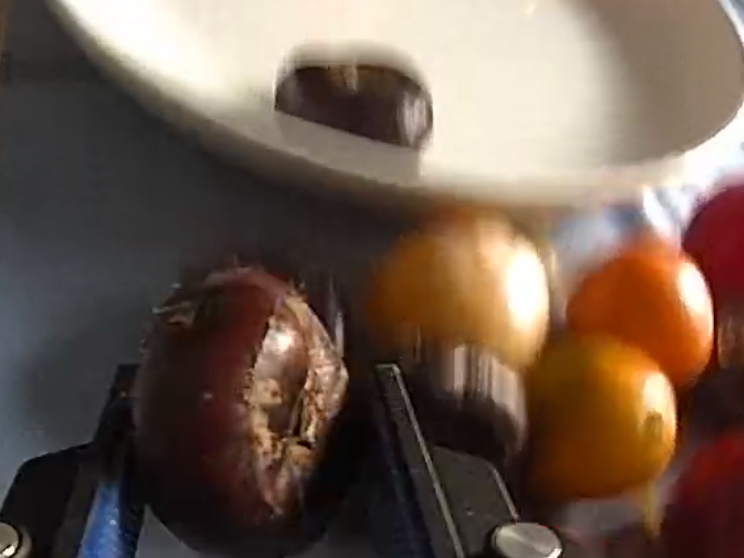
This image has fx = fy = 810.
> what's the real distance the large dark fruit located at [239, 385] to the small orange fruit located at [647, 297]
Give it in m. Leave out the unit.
0.119
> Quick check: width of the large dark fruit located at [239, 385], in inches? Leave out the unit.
1.0
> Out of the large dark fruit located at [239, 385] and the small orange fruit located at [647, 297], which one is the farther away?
small orange fruit
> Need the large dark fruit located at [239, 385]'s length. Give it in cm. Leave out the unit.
3.9
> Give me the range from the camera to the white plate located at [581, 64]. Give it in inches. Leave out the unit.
11.0
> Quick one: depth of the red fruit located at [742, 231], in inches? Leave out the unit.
7.8
